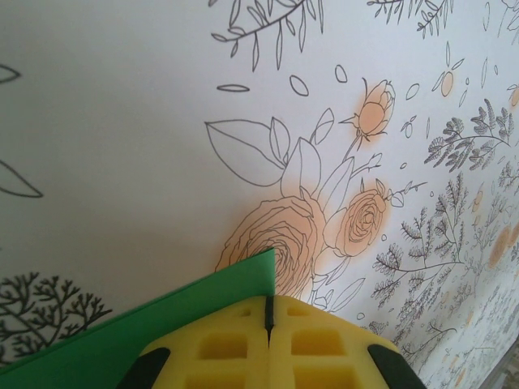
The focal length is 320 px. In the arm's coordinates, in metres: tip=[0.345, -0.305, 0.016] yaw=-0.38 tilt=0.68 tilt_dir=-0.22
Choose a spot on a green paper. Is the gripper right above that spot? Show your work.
Green paper: at (94, 358)
Where the gripper would land: (265, 308)
Gap right in the image: about -0.045 m
Gap up in the image: about 0.010 m, after correcting for the viewing angle (in raw pixels, the point is below the landing spot)
Image right, in the arm's axes = (cos(yaw), sin(yaw)) = (cos(-0.38), sin(-0.38)) = (0.929, -0.371)
Image up, in the arm's axes = (-sin(yaw), cos(yaw)) = (0.371, 0.929)
Move = gap right * image right + gap up * image up = -0.045 * (0.929, -0.371) + 0.010 * (0.371, 0.929) = (-0.038, 0.026) m
Goal = tip + move = (0.345, -0.305) + (-0.038, 0.026) = (0.307, -0.279) m
Distance to move = sqrt((-0.038)^2 + 0.026^2) = 0.046 m
Lined up (within 0.02 m)? 0.046 >= 0.02, so no
